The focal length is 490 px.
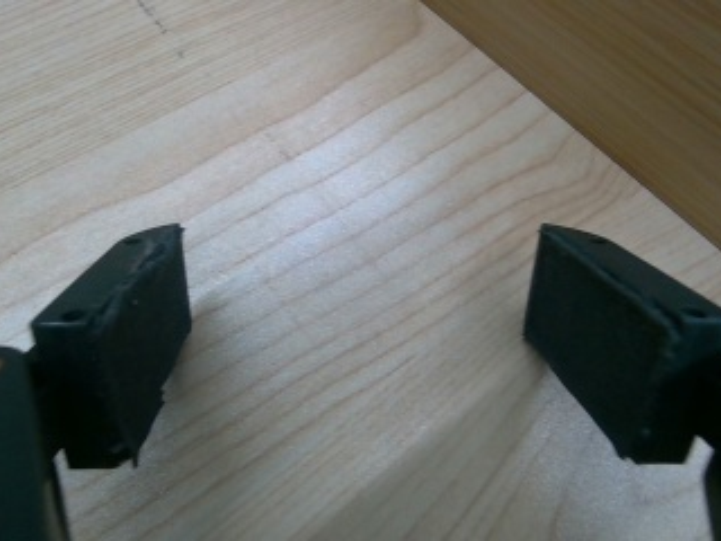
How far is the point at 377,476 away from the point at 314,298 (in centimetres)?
3.7

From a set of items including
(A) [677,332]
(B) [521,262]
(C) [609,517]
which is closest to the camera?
(A) [677,332]

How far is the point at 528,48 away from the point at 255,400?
0.108m

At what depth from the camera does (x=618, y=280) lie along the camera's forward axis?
0.074 metres

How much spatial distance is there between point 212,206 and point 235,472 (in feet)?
0.191

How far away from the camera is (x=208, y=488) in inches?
3.42

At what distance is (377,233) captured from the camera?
11.2 centimetres

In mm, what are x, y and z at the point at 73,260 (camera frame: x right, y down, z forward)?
(-63, -2, 103)

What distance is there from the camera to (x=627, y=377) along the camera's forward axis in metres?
0.072

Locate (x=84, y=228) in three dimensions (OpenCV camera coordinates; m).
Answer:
(-0.063, -0.009, 0.106)

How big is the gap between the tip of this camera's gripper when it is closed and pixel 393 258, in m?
0.010

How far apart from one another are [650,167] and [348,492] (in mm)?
100

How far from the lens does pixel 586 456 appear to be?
0.095 m

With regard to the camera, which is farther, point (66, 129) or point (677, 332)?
point (66, 129)

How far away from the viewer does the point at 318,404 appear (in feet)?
0.311

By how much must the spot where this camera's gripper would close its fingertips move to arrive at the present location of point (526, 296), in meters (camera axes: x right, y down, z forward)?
(0.038, 0.010, 0.001)

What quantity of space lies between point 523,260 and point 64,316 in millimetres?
91

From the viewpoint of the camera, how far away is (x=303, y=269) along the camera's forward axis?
0.107m

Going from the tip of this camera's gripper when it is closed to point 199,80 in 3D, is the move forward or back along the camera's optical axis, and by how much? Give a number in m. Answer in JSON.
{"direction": "forward", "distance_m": 0.020}

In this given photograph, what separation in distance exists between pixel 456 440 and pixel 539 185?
0.064 metres

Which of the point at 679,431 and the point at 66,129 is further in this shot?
the point at 66,129

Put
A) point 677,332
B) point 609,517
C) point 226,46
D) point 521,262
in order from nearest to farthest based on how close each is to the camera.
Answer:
point 677,332 → point 609,517 → point 521,262 → point 226,46

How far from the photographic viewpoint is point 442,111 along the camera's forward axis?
12.9 centimetres

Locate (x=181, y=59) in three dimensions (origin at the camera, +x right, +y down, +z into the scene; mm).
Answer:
(-49, -58, 130)

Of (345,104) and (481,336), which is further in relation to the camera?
(345,104)

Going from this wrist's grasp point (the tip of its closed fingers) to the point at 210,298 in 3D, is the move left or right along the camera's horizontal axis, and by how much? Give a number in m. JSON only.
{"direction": "left", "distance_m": 0.029}

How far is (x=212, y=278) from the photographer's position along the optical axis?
104mm
